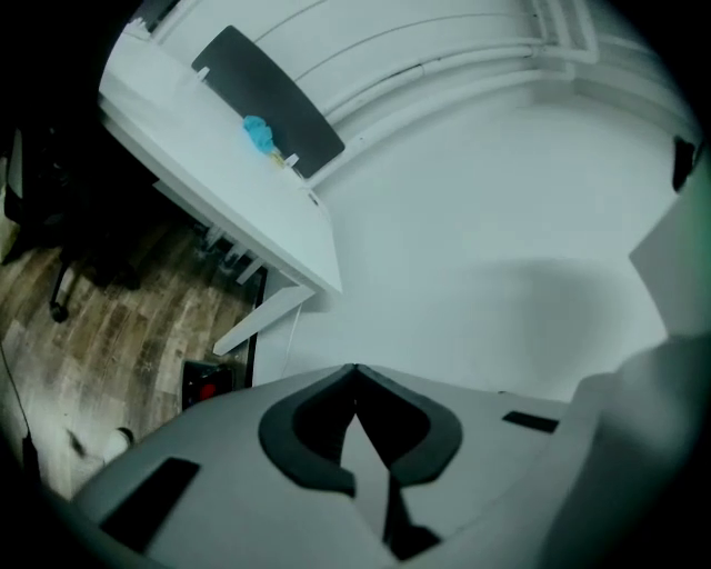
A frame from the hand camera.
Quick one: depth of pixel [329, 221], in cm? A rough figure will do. 74 centimetres, roughly.
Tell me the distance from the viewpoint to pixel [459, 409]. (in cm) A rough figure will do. It's 27 centimetres away.
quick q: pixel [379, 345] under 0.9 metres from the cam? yes
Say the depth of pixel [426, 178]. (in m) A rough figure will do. The camera is 0.69 metres from pixel [426, 178].
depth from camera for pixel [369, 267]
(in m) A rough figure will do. Maybe 0.63 metres.
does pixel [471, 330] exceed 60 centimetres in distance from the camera no
